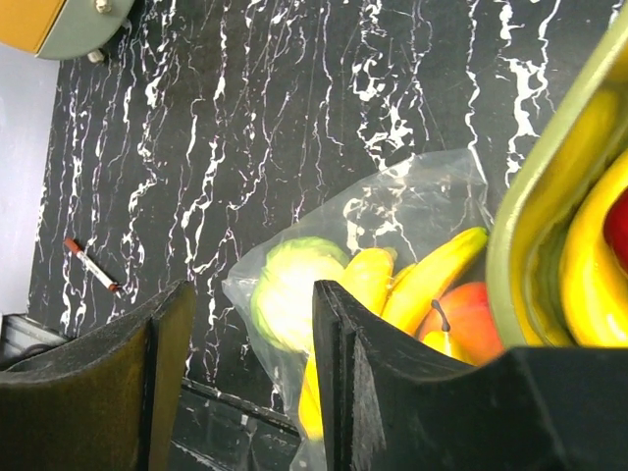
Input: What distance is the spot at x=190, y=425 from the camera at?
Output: Approximately 47.0 cm.
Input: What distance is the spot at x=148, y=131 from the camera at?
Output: Approximately 55.4 cm.
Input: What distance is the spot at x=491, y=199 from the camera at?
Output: Approximately 34.3 cm.
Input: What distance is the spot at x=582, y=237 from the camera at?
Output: Approximately 26.6 cm.
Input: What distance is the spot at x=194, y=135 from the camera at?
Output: Approximately 51.0 cm.
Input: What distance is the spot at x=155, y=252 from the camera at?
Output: Approximately 52.4 cm.
